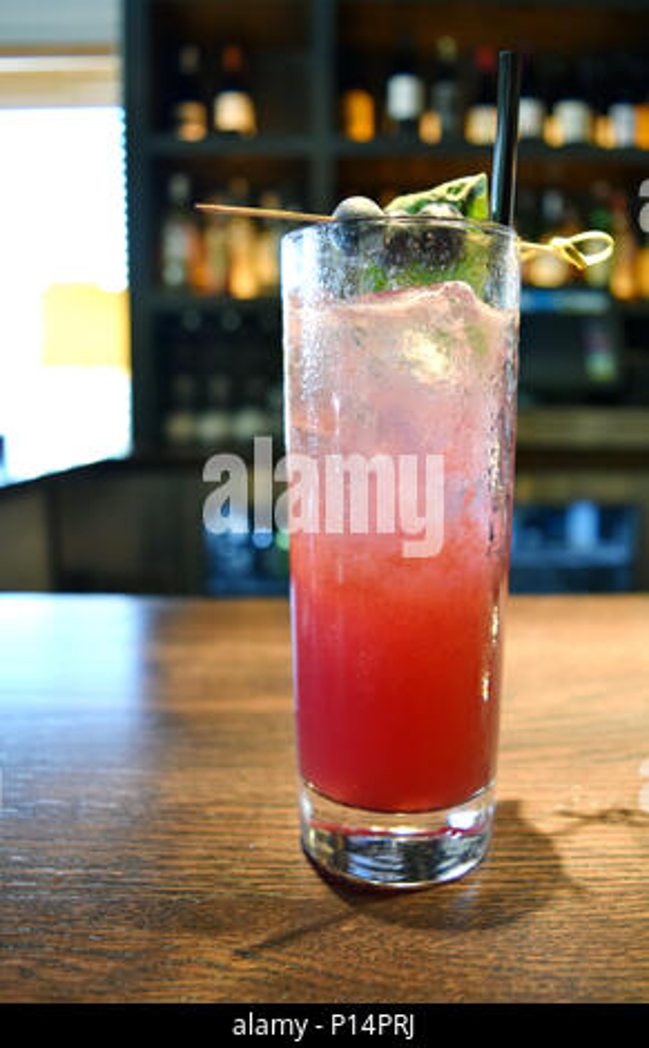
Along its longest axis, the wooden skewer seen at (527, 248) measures 10.5 centimeters.
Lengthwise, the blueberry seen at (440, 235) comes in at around 1.5 centimeters.
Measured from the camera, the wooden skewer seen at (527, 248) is 29.4 centimeters away.
